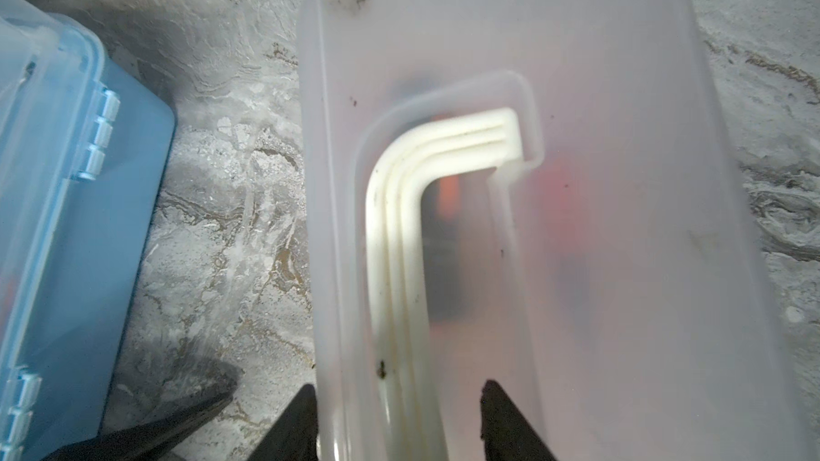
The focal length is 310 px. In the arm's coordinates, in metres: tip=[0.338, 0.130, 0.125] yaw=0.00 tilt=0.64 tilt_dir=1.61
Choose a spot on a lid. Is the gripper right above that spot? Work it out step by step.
Lid: pixel (41, 54)
Where the gripper would land: (409, 340)
Gap right in the picture ≈ -0.201 m
Gap up in the picture ≈ 0.149 m
Picture right, in the arm's axes = (cos(yaw), sin(yaw)) = (cos(0.00), sin(0.00)) = (1.000, 0.000)
Picture up, in the arm's axes = (-sin(yaw), cos(yaw)) = (0.000, 1.000)
Move = gap right × picture right + gap up × picture up = -0.201 × (1.000, 0.000) + 0.149 × (0.000, 1.000) = (-0.201, 0.149) m
Target = tip + move = (0.338, 0.130) + (-0.201, 0.149) = (0.137, 0.279) m
Length of the move = √((-0.201)² + 0.149²) = 0.250 m
Lined up (within 0.02 m)? 0.250 ≥ 0.02, so no
